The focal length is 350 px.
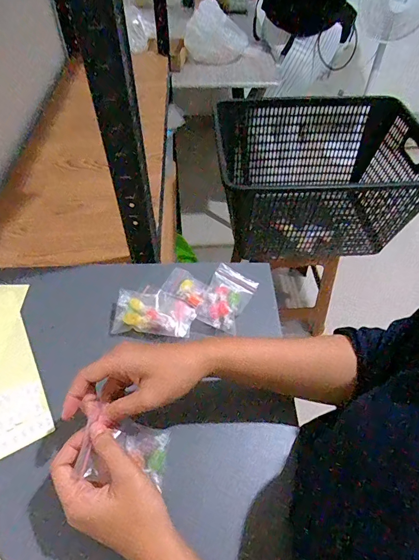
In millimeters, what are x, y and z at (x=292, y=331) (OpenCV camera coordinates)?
(344, 212, 1470)

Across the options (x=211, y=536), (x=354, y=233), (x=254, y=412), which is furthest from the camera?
(x=354, y=233)

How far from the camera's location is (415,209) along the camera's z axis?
3.090 ft

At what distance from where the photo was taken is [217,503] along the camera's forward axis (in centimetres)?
32.9

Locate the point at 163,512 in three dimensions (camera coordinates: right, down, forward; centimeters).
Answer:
(-3.6, 18.0, 27.5)

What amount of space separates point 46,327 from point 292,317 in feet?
3.813

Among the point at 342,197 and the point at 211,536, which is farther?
the point at 342,197

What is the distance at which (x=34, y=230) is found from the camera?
0.628 meters

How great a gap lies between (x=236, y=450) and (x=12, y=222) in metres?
0.544

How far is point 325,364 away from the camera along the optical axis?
337 mm

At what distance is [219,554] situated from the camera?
0.980 feet

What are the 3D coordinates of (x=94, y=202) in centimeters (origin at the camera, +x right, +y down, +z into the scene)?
(-21.6, -14.6, 66.5)

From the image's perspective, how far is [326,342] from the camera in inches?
13.71

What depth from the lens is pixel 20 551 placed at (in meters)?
0.305

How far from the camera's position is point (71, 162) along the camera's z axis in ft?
2.508

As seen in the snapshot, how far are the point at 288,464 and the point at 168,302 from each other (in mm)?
222

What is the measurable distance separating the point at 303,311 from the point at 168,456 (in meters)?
1.178

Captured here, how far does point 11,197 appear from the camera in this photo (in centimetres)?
68.6

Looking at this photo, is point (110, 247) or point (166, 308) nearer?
point (166, 308)

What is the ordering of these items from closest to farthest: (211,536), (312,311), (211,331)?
(211,536), (211,331), (312,311)

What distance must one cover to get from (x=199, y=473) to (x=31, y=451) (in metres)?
0.171

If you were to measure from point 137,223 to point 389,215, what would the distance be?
753 millimetres

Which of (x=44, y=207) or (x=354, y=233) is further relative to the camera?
(x=354, y=233)
